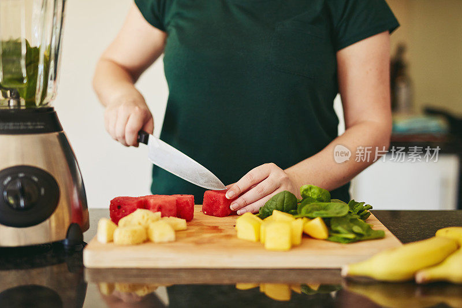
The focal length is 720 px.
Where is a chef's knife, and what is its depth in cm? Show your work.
Location: (178, 163)
Edges: (138, 137), (222, 189)
Span in the image = √((222 - 138)² + (189 - 137)²) = 99 px
Actual span ≈ 17.6 cm
Depth = focal length × actual span / span in the image = 720 × 17.6 / 99 = 128.0 cm
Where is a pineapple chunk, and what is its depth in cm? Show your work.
Location: (140, 218)
Edges: (119, 222), (160, 214)
Span in the image = √((160 - 119)² + (222 - 214)²) = 42 px
Actual span ≈ 6.3 cm
Depth = focal length × actual span / span in the image = 720 × 6.3 / 42 = 108.0 cm
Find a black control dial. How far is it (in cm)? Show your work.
Location: (22, 193)
Edges: (4, 200), (38, 185)
Span in the image = √((38 - 4)² + (200 - 185)²) = 37 px
Actual span ≈ 5.2 cm
Depth = focal length × actual span / span in the image = 720 × 5.2 / 37 = 101.2 cm
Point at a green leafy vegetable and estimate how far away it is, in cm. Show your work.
Location: (351, 229)
Edges: (330, 227), (384, 233)
Span in the image = √((384 - 330)² + (233 - 227)²) = 54 px
Actual span ≈ 8.1 cm
Depth = focal length × actual span / span in the image = 720 × 8.1 / 54 = 108.0 cm
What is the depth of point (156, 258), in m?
1.015
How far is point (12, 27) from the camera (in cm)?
112.8
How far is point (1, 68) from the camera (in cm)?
110.1
